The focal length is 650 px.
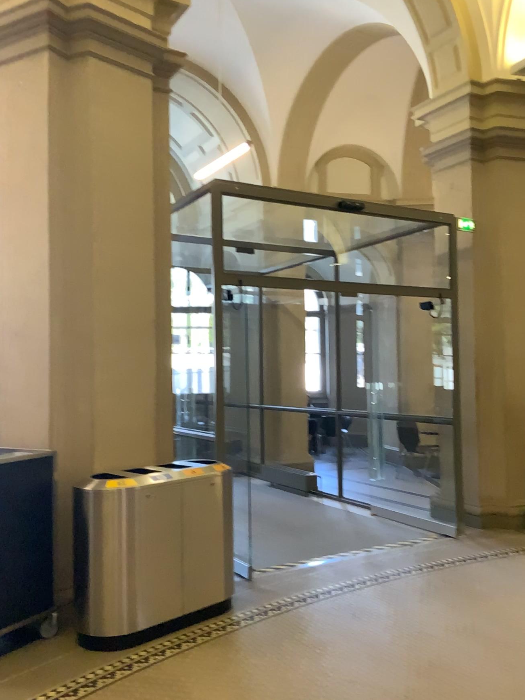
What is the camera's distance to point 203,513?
14.5 feet

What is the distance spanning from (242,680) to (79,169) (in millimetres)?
3444

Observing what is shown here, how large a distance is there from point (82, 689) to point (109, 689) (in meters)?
0.15

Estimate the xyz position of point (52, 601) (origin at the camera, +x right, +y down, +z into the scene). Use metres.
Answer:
(-1.38, 1.65, 4.23)

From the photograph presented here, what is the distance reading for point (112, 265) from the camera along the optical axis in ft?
15.4

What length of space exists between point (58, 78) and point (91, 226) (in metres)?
1.09

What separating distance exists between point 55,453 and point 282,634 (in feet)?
6.27

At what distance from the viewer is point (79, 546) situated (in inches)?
175

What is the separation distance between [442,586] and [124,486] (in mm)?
2610

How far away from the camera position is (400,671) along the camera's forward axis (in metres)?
3.53

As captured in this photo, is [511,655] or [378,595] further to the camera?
[378,595]

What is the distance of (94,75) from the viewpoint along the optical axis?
4.72 m

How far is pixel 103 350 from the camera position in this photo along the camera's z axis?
4.63 meters

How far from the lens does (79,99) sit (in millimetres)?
4620

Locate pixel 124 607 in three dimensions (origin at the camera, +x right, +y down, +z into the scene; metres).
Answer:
(-0.84, 1.58, 3.96)

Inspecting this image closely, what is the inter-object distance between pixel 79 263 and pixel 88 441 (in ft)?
4.09

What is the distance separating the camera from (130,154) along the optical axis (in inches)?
191

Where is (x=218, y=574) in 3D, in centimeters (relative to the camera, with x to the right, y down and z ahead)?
(-31, 159, 457)

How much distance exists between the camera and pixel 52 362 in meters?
4.45
